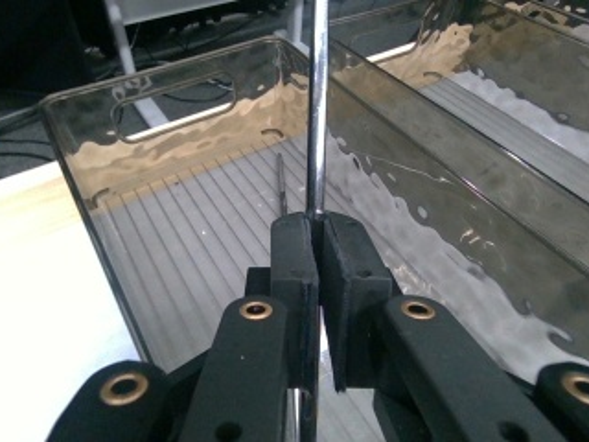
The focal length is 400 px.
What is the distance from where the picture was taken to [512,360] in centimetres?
20.2

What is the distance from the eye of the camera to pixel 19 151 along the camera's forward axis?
130.3cm

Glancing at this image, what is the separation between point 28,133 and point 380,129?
153.1 cm

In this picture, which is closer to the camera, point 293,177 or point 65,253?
point 65,253

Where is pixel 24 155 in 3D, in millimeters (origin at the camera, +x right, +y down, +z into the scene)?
(-901, -218, 1290)

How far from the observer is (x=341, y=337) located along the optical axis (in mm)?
81

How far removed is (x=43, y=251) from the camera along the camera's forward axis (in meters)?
0.242

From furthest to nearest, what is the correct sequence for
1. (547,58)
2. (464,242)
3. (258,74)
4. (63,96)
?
(547,58), (258,74), (63,96), (464,242)

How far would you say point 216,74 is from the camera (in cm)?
26.0

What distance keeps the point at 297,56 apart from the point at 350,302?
21.7cm

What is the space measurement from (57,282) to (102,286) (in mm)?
27

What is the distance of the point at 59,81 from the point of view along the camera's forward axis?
4.134 feet

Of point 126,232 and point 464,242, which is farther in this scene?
point 126,232

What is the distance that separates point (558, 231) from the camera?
0.626 feet

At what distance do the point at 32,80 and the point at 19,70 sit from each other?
0.043 m

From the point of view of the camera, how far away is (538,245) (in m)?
0.165

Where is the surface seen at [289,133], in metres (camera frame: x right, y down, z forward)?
(-0.004, -0.067, 0.306)

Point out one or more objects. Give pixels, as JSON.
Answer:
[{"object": "thin shiny steel rod-like utensil", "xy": [315, 111]}]
